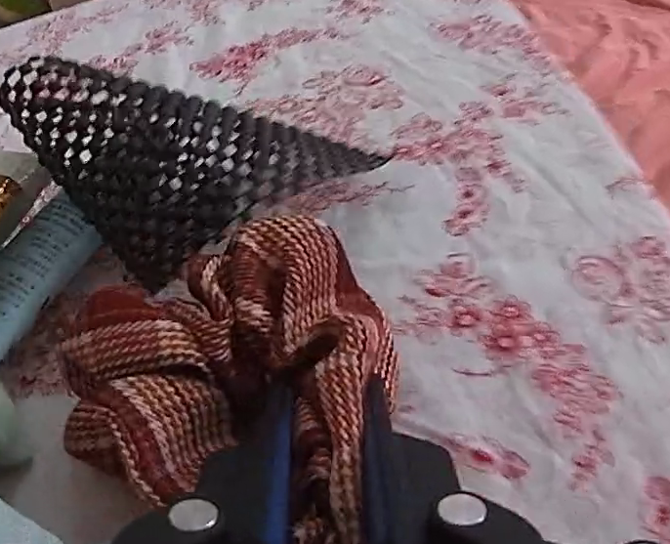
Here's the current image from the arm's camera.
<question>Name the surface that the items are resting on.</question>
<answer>They are on a white cloth with a red and pink floral print.</answer>
<question>How far does the surface at <93, 202> lie from the point of view of this shot? Reply in plain English.</question>
<answer>Relative to the camera, the surface at <93, 202> sits at a depth of 151mm.</answer>
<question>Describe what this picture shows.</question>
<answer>A black gripper with blue inner edges holds a bunched red and tan woven cloth, with a black mesh-like item and a light blue tube nearby on a floral fabric.</answer>
<question>Would you say the surface at <96, 29> lies more than 130mm from where the camera is? True or false?</question>
<answer>True</answer>
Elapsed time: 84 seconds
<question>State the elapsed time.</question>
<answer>84 seconds</answer>
